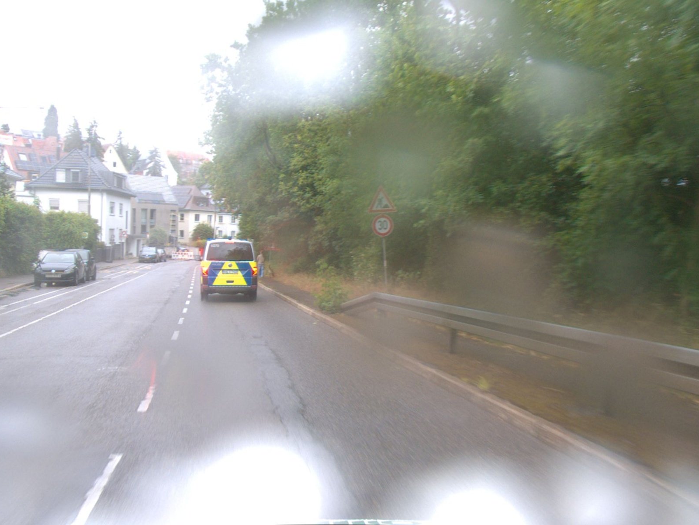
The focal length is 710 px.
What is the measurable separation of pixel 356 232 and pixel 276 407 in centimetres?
2183

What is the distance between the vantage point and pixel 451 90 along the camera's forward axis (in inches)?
539

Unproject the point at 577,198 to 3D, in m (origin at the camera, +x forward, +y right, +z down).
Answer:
(13.47, 4.31, -1.16)

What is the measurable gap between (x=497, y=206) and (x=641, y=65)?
782 centimetres

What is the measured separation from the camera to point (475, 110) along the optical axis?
1339 cm

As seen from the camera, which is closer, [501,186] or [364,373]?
[364,373]

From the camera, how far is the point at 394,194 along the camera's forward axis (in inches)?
848

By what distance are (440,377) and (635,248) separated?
458 centimetres

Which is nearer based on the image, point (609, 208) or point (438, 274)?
point (609, 208)

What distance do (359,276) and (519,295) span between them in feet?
31.6

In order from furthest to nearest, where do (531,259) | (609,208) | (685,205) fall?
(531,259) → (685,205) → (609,208)

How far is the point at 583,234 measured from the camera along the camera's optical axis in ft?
40.8

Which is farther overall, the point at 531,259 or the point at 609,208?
the point at 531,259

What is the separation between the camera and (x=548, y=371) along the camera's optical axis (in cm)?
870

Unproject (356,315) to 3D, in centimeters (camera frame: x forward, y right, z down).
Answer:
(1640, 17, 118)

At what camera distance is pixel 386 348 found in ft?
36.1

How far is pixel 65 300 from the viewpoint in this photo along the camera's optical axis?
22384 mm

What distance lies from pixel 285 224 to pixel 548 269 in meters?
22.6

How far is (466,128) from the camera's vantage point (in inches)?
604

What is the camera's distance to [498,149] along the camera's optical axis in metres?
14.2

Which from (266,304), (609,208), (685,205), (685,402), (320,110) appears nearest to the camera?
(685,402)

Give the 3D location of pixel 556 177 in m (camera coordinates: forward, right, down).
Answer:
(13.58, 3.95, -1.54)

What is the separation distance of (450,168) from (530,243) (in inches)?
94.2
